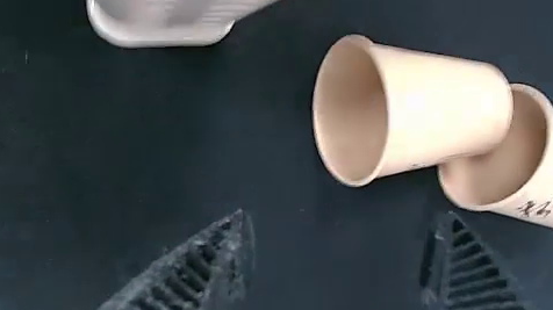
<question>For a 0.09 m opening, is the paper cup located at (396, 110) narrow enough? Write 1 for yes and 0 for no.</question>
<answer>1</answer>
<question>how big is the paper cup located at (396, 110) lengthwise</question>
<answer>0.101 m.</answer>
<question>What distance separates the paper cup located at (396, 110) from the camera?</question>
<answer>0.241 m.</answer>
